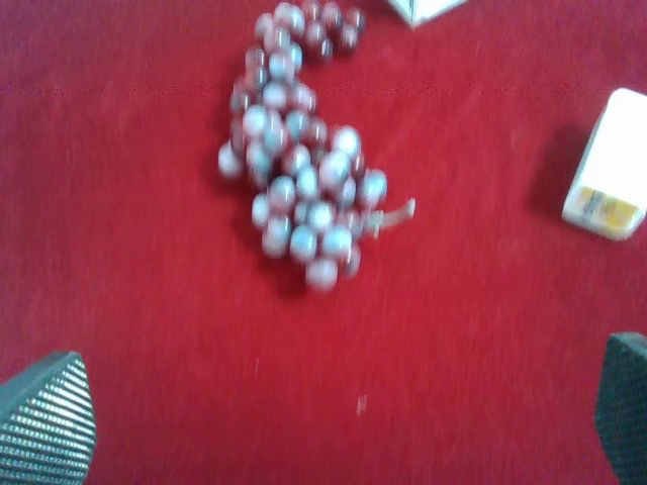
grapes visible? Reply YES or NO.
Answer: YES
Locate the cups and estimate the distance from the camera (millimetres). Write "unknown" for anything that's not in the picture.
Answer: unknown
